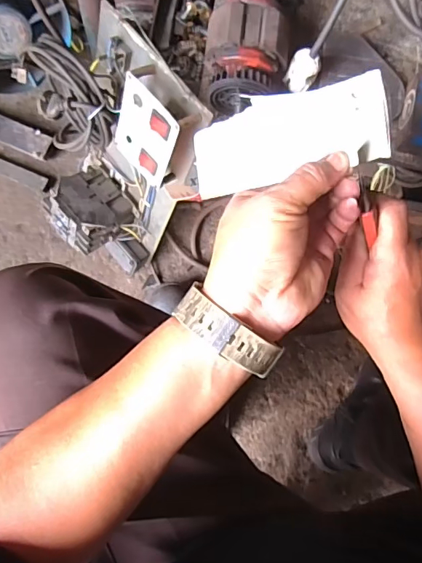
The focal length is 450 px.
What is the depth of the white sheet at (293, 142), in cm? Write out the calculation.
Endpoints: (194, 157), (389, 112)
Real size ≈ 14.0 cm
Size in the image = √((389 − 194)² + (157 − 112)²) = 200 px
Depth = focal length × real size ÷ size in the image = 450 × 14.0 ÷ 200 = 31.5 cm
